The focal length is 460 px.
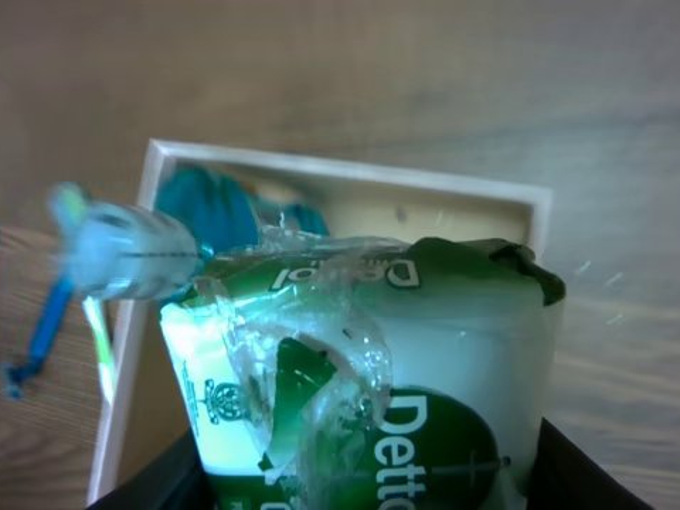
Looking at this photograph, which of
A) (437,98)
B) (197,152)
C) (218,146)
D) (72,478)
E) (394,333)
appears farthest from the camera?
(72,478)

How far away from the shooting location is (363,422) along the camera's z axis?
6.1cm

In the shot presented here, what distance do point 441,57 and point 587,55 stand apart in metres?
0.088

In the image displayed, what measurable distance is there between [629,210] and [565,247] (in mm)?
41

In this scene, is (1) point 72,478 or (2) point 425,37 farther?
(1) point 72,478

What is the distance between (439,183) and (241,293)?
14.8 cm

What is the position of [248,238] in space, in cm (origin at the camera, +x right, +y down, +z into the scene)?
(-3.7, -0.7, 19.4)

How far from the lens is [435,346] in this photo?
2.36 inches

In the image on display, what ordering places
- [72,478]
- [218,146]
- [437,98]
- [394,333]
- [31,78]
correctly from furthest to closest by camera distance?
[31,78] > [72,478] > [218,146] > [437,98] > [394,333]

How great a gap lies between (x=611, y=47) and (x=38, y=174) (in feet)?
1.434

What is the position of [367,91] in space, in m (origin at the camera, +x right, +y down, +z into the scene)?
(0.019, -0.110, 0.309)

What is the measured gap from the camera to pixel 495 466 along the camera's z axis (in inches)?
2.50

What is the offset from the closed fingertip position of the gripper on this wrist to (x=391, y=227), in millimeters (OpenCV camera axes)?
(27, -52, 202)

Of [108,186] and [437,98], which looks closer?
[437,98]

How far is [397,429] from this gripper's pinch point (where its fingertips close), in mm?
36

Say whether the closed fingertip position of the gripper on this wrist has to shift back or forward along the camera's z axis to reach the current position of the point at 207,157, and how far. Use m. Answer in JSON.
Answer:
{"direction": "forward", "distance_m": 0.133}

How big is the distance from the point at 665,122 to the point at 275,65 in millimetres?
254

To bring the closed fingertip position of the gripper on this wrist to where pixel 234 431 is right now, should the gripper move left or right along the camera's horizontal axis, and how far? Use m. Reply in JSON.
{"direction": "left", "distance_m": 0.020}

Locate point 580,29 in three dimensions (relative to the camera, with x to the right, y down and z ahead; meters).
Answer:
(0.146, -0.137, 0.267)

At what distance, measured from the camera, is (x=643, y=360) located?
24.7 centimetres

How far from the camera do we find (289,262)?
6.5cm

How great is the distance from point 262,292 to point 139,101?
362 millimetres

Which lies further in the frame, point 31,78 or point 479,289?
point 31,78

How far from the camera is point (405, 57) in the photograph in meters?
0.301

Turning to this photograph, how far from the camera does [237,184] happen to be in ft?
0.673

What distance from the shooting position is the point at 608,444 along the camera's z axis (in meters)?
0.250

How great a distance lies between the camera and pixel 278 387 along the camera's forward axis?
61 mm
